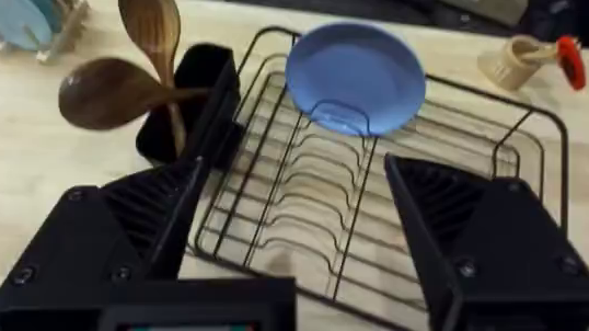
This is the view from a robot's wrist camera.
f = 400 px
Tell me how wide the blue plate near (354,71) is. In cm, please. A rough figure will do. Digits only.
17
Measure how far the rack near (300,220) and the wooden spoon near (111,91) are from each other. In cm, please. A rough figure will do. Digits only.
28
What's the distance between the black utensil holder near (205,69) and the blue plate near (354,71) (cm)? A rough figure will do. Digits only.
19
